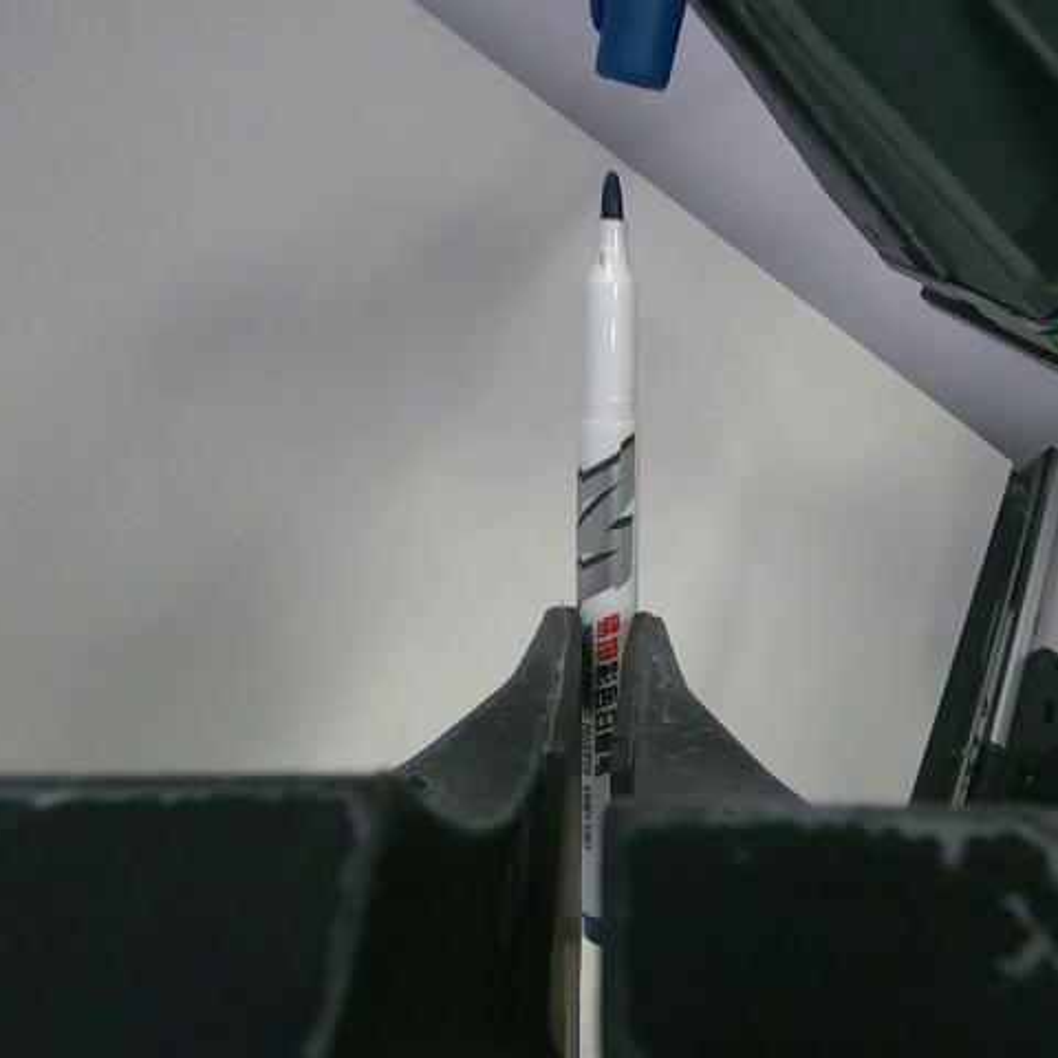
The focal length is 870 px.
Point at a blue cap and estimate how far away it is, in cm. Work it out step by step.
Pixel: (640, 31)
Opposite edges: (600, 45), (675, 45)
Apparent size = 675 - 600 = 75 px
True size ≈ 1.1 cm
Depth = focal length * true size / apparent size = 870 * 1.1 / 75 = 12.8 cm
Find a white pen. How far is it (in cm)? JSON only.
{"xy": [611, 342], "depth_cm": 12.9}
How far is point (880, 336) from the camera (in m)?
0.647
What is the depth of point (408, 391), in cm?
42.6
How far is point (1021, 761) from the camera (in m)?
0.460
